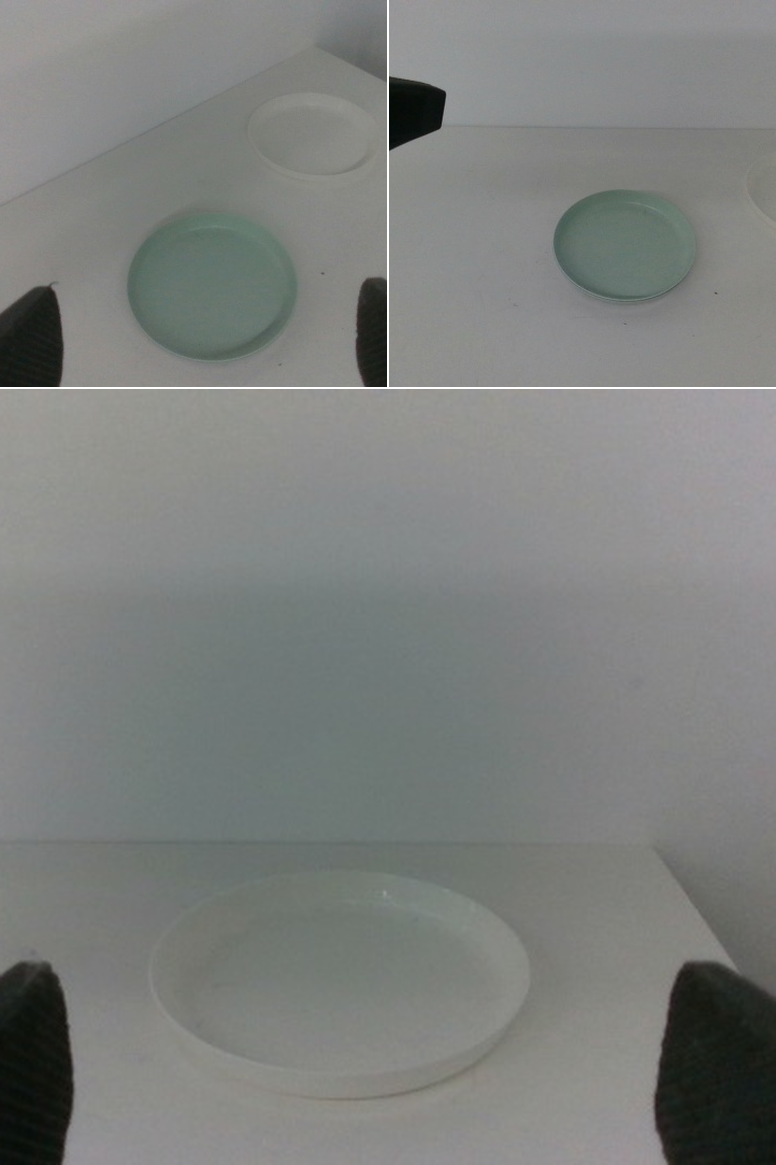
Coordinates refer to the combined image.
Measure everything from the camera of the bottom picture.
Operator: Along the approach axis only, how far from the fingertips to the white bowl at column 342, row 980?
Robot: Estimated 13.1 inches.
